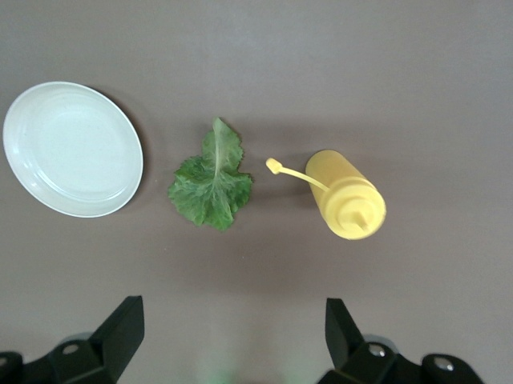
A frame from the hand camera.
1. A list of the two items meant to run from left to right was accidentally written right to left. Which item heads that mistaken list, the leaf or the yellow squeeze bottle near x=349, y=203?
the yellow squeeze bottle
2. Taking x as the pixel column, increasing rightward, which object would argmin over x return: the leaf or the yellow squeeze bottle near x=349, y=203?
the leaf
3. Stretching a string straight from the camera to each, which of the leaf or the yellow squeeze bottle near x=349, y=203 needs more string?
the leaf
